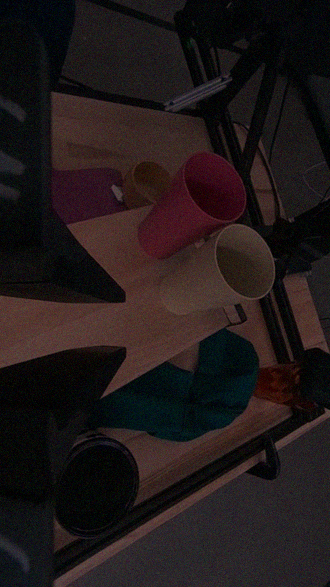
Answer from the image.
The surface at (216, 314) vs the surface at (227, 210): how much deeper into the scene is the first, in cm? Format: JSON {"estimate_cm": 10.1}
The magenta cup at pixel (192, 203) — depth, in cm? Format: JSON {"estimate_cm": 27.5}
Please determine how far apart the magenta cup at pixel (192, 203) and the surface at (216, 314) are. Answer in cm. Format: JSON {"estimate_cm": 18.8}
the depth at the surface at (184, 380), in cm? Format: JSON {"estimate_cm": 49.9}
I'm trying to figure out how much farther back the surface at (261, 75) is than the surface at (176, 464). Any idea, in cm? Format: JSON {"estimate_cm": 13.6}
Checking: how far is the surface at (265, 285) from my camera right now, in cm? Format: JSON {"estimate_cm": 29.9}
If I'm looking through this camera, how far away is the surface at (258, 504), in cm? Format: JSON {"estimate_cm": 153.8}
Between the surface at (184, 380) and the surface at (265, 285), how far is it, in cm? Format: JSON {"estimate_cm": 25.8}
